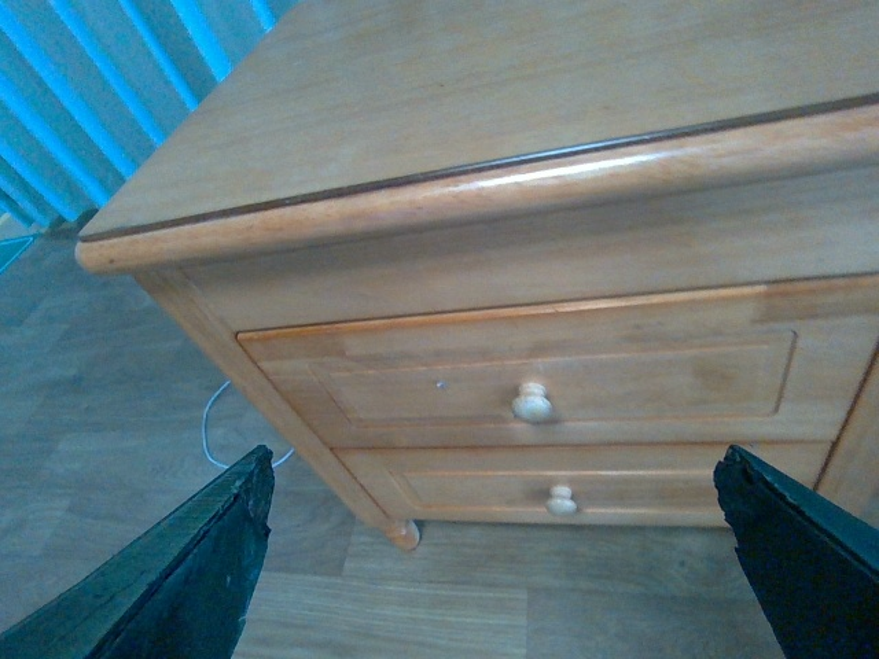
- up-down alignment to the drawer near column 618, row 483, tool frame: down 25 cm
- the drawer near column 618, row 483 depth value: 43 cm
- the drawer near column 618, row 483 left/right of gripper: right
